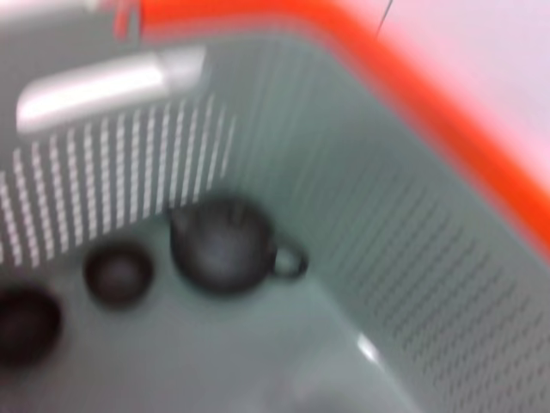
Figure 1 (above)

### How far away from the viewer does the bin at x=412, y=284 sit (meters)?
Approx. 0.346 m

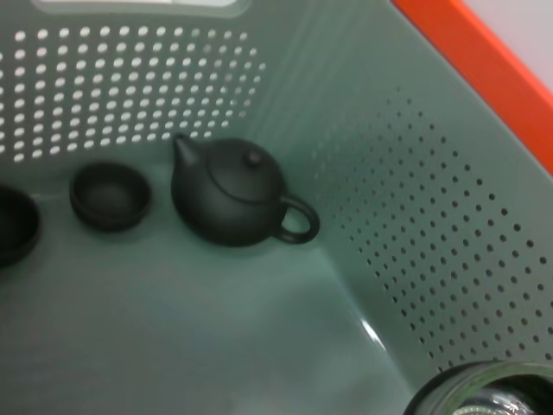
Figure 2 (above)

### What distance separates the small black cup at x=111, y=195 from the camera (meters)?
Approx. 0.329 m

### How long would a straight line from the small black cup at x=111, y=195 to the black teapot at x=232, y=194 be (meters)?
Approx. 0.076 m

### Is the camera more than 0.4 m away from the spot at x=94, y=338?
No

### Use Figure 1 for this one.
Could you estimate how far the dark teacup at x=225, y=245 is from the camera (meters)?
Approx. 0.365 m

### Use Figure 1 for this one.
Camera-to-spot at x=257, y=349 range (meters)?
Approx. 0.376 m

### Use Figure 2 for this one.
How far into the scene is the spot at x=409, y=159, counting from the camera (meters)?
Approx. 0.308 m

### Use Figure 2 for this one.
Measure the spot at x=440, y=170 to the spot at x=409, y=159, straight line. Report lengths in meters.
Approx. 0.021 m

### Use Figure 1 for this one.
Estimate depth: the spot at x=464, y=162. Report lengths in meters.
Approx. 0.285 m

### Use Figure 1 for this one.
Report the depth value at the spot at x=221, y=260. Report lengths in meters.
Approx. 0.365 m

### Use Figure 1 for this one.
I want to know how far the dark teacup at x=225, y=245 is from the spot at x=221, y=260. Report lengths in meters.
Approx. 0.011 m

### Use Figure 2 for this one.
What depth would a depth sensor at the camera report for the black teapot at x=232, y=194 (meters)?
Approx. 0.325 m

